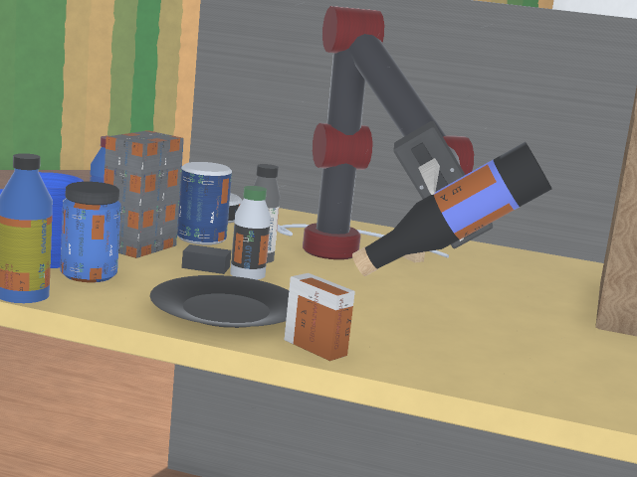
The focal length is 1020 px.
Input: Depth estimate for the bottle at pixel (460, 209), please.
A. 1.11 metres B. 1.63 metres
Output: A. 1.11 metres
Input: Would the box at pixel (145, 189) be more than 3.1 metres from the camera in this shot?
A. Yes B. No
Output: B. No
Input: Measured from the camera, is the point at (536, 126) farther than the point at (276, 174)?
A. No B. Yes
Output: B. Yes
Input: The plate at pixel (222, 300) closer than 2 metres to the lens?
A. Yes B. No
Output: A. Yes
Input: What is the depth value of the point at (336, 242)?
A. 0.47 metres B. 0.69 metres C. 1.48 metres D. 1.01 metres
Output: C. 1.48 metres
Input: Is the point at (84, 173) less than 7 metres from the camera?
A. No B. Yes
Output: B. Yes
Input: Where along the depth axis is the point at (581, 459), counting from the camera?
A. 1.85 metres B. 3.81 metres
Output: A. 1.85 metres
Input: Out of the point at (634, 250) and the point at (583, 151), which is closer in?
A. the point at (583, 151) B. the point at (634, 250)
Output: B. the point at (634, 250)
